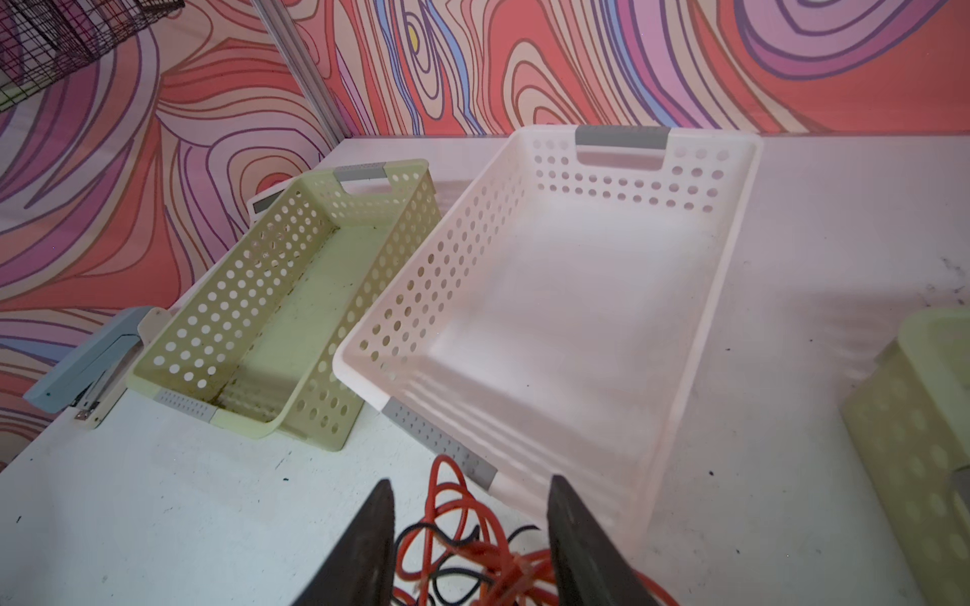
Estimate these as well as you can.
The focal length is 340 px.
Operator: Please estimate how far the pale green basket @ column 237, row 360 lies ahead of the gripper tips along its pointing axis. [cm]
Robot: about 26.4 cm
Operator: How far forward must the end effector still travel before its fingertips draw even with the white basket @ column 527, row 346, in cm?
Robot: about 18.6 cm
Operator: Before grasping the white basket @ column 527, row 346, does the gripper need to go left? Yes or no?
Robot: no
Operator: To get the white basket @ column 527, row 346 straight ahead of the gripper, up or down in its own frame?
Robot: down
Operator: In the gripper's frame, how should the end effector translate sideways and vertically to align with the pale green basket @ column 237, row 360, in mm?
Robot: left 260 mm and down 147 mm
